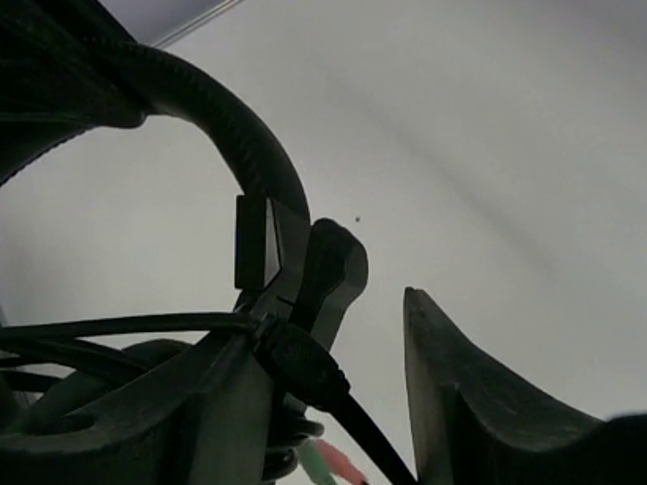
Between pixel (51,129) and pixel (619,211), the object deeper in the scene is pixel (619,211).
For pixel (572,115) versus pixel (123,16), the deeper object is pixel (123,16).
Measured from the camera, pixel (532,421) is 7 cm away.
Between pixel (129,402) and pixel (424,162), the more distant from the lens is pixel (424,162).
